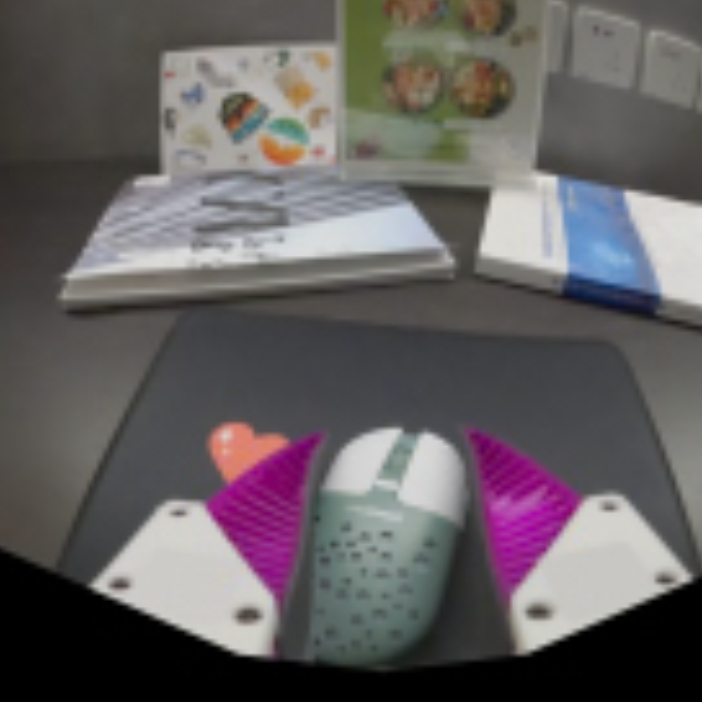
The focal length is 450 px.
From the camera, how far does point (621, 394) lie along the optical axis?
24.0 cm

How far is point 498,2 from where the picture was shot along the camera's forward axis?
0.313 meters

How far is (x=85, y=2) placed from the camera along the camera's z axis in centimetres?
37.9

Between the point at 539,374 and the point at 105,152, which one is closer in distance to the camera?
the point at 539,374

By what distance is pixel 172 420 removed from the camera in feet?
0.727

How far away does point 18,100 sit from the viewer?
0.471m

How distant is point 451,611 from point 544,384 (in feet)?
0.489

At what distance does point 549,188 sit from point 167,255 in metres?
0.388

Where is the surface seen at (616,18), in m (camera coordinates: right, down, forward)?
(0.309, -0.370, 0.345)

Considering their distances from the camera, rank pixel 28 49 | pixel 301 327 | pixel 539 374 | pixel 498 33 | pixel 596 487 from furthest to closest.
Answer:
pixel 28 49, pixel 498 33, pixel 301 327, pixel 539 374, pixel 596 487

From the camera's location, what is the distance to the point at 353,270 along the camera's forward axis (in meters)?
0.321

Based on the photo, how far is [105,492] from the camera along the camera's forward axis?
18.3 cm

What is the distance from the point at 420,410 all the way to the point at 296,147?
1.195 ft

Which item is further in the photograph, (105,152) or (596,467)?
(105,152)

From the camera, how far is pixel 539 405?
237 millimetres

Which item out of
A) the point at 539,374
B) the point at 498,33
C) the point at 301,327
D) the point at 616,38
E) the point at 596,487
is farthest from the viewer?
the point at 616,38

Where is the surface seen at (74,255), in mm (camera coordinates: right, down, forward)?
(-250, -72, 345)

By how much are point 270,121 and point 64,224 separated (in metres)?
0.257

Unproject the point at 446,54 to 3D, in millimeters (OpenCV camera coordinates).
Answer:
(90, -281, 358)

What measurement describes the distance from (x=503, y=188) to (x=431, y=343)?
0.802 feet

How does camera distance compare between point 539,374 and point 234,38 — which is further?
point 234,38

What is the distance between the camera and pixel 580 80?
0.408m

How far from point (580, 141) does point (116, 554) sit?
59.5cm
